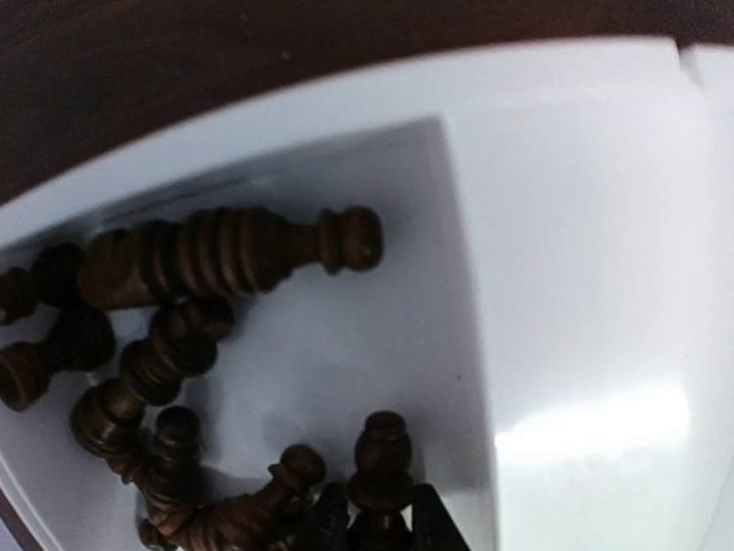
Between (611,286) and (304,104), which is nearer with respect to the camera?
(304,104)

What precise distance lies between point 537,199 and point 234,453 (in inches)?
3.54

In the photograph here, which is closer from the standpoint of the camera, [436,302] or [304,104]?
[304,104]

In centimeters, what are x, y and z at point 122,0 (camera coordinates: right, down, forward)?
(-5.9, -6.6, 7.4)

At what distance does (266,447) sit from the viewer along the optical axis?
0.305ft

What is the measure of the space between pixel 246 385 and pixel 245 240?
0.04 m

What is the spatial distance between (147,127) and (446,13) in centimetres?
6.8

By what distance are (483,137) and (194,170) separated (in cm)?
5.0

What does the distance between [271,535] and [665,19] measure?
149 millimetres

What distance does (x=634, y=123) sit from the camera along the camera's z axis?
0.07 meters

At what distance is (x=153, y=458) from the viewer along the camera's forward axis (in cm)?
8.8

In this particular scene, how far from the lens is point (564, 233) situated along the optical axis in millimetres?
73

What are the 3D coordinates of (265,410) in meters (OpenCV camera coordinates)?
(-0.023, 0.031, 0.090)

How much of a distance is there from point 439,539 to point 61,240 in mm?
105

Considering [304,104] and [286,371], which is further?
[286,371]

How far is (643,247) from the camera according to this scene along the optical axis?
71mm

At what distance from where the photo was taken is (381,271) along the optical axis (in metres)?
0.08

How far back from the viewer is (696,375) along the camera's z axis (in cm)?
7.6

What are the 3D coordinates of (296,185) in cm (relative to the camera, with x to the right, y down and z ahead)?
(-1.3, -1.7, 7.7)

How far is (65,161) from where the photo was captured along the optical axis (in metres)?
0.09

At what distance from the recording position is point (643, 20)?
63mm
